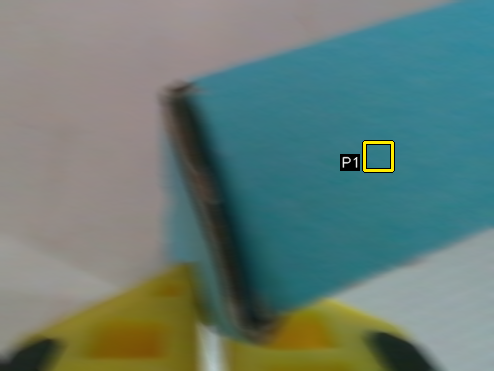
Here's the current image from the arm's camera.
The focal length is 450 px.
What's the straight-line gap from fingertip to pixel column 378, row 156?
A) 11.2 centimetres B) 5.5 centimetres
B
